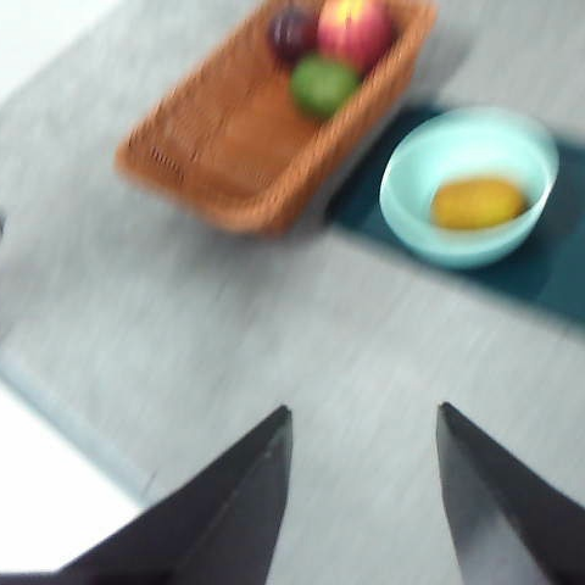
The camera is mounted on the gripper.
Prompt: To bring the bowl @ x=475, y=140 to the middle of the view, should the image content be dragged left or right?
Response: left

Prompt: Would cropping away the left half of the photo leave the bowl @ x=475, y=140 in it?
Response: yes

